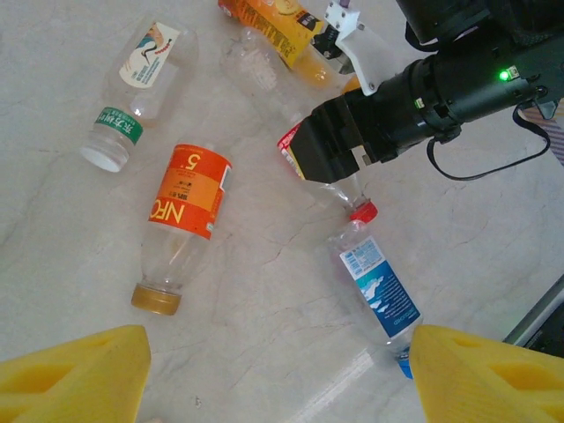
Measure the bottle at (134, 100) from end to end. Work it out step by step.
True size ~ 16.3 cm
Edges: (99, 167), (176, 23)
Size in pixels = sqrt((176 - 99)**2 + (167 - 23)**2) = 163 px
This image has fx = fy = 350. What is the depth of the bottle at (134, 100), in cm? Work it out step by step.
Depth = focal length * true size / size in pixels = 350 * 16.3 / 163 = 35.0 cm
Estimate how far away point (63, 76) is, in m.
0.36
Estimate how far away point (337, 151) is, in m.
0.29
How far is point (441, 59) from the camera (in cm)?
23.1
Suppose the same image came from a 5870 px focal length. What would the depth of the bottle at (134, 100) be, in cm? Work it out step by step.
Depth = focal length * true size / size in pixels = 5870 * 16.3 / 163 = 587.0 cm
